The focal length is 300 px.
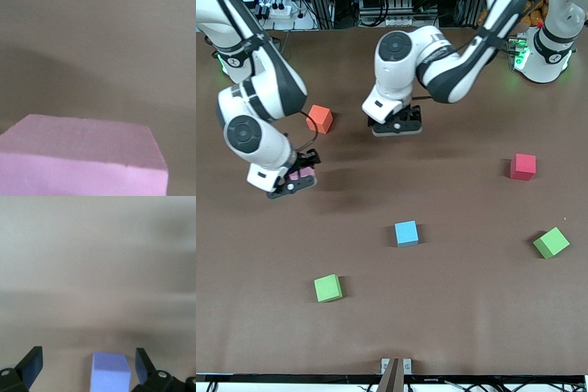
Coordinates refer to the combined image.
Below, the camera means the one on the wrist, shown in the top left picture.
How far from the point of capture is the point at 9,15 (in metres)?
0.243

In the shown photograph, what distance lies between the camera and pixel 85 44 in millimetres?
248

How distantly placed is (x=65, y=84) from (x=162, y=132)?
0.096 m

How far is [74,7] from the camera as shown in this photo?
9.31 inches

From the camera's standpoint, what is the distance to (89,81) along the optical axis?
0.856 feet

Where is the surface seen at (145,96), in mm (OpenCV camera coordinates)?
(41, -2, 261)

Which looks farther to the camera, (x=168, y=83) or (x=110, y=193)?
(x=168, y=83)

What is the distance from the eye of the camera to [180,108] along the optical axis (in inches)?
10.32

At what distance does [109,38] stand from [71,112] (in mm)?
76

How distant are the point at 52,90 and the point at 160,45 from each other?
3.97 inches

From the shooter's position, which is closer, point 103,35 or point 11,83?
point 103,35

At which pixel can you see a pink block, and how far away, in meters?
[74, 181], 0.106 meters

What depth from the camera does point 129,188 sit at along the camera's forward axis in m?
0.105

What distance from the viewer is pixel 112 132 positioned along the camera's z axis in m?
0.145

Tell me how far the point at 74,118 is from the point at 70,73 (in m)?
0.104

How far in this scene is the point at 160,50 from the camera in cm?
24.4

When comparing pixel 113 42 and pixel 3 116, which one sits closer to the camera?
pixel 113 42

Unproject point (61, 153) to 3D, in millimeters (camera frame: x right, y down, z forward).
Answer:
(-13, 19, 110)
